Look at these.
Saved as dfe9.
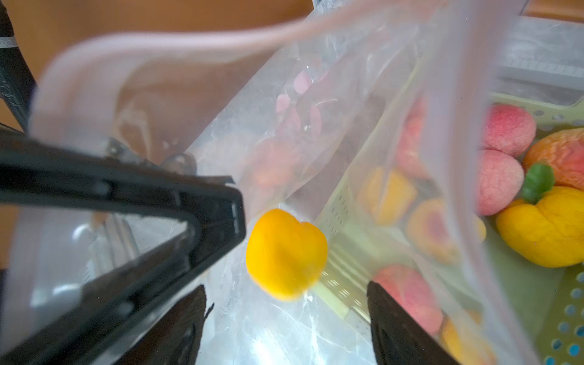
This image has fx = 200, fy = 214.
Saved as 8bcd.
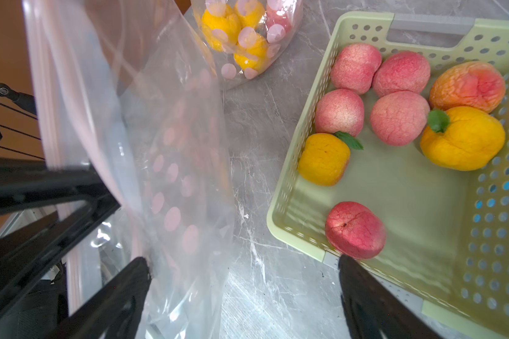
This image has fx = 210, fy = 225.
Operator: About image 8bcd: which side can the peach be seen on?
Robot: right
